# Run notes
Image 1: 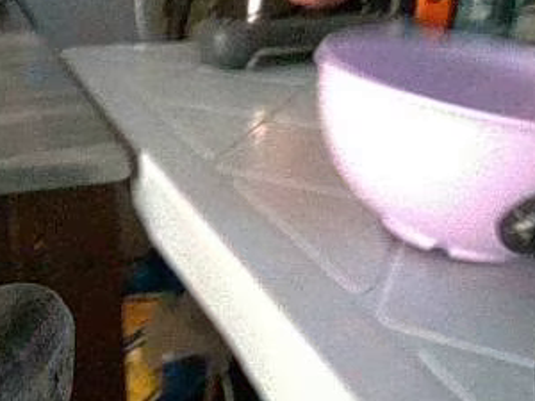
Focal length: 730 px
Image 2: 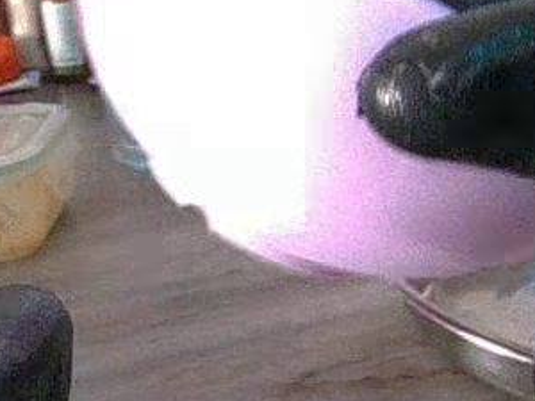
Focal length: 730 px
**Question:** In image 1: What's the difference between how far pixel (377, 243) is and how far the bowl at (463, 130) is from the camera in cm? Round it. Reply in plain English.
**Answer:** By about 7 centimeters.

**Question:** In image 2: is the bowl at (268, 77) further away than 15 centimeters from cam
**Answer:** no

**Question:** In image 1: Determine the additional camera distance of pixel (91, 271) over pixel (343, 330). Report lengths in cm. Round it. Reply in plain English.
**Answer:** Roughly 20 centimeters farther from the camera.

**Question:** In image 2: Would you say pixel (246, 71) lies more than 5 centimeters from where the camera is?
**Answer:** yes

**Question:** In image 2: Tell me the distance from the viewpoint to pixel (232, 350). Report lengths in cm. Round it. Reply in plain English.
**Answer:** It's 24 centimeters away.

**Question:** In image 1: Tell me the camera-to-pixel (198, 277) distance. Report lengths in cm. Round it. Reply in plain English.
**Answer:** 33 centimeters or so.

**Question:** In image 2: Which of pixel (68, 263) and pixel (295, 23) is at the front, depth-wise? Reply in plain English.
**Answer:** Pixel (295, 23) is in front.

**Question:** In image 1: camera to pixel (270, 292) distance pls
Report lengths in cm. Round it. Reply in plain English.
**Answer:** It's 27 centimeters away.

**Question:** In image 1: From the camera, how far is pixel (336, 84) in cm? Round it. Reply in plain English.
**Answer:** Approximately 28 centimeters.

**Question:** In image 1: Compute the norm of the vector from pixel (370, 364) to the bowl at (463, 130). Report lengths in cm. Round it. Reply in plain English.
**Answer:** Around 8 centimeters.

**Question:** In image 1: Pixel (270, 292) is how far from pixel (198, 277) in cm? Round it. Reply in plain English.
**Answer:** Approximately 7 centimeters.

